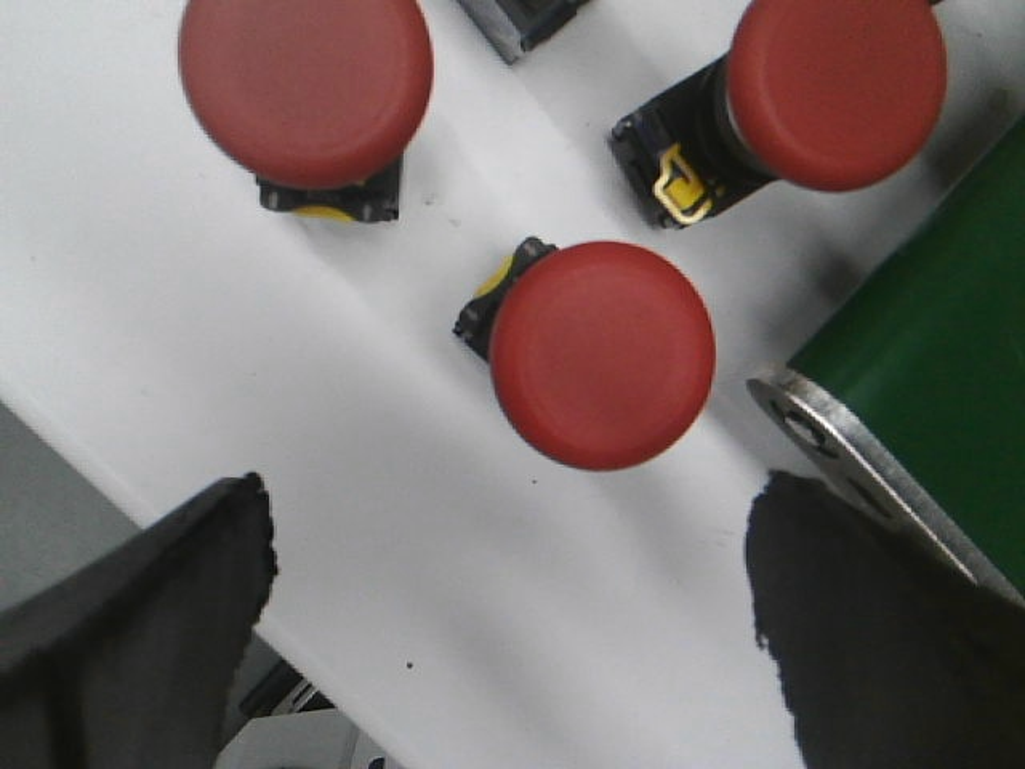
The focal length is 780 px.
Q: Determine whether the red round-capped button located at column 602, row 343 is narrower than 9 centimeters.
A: Yes.
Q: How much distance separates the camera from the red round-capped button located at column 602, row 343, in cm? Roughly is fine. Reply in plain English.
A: The red round-capped button located at column 602, row 343 appears at a camera distance of 13 centimeters.
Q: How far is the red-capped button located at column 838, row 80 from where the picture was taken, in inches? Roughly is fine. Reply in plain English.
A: Looking through the camera, the red-capped button located at column 838, row 80 is about 5 inches away.
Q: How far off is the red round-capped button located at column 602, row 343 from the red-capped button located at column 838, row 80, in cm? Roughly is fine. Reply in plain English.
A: A straight line from the red-capped button located at column 838, row 80 to the red round-capped button located at column 602, row 343 would be 6 centimeters long.
